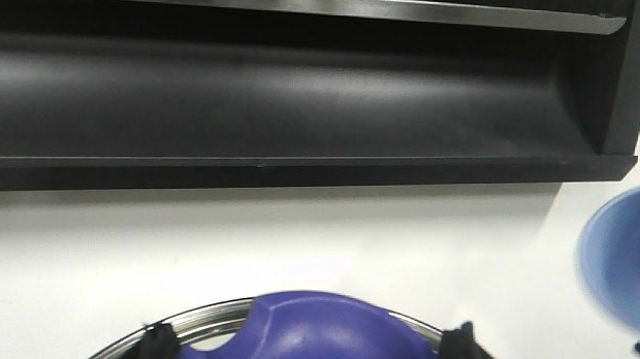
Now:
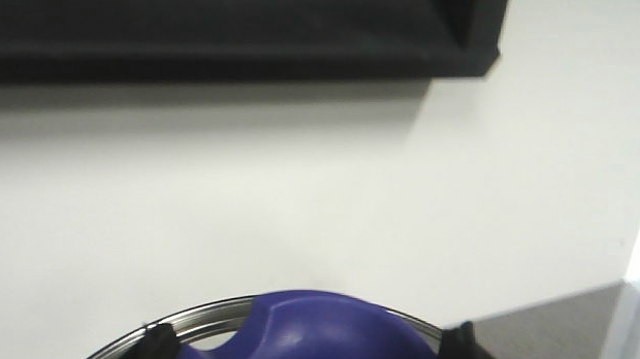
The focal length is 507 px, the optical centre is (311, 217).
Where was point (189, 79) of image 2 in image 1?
[354, 183]
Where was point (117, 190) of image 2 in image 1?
[278, 268]
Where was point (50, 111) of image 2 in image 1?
[236, 203]
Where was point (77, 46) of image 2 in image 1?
[274, 158]
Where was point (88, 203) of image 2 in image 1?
[255, 279]
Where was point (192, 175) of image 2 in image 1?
[340, 259]
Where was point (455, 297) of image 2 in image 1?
out of view
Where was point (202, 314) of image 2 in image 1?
moved
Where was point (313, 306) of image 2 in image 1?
moved
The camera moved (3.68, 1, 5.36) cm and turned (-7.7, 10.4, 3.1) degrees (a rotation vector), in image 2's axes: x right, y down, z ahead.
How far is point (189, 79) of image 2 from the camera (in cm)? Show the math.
Same point in image 1: (354, 183)
Lens distortion: small
Without the rotation = (354, 183) rotated by (7.7, -10.4, -3.1) degrees = (258, 113)
Shift in x = 258 - 189 = 69 px
Pixels from centre = 258 - 311 = -53 px
Depth = (focal length * move right - pixels from centre * move ahead) / shift = (507 * 3.68 - (-53) * 5.36) / 69 = (1865.76 - (-284.08)) / 69 = 2149.84 / 69 = 31.2 cm
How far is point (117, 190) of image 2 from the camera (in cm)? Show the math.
Same point in image 1: (278, 268)
Lens distortion: small
Without the rotation = (278, 268) rotated by (7.7, -10.4, -3.1) degrees = (185, 204)
Shift in x = 185 - 117 = 68 px
Pixels from centre = 185 - 311 = -126 px
Depth = (focal length * move right - pixels from centre * move ahead) / shift = (507 * 3.68 - (-126) * 5.36) / 68 = (1865.76 - (-675.36)) / 68 = 2541.12 / 68 = 37.4 cm
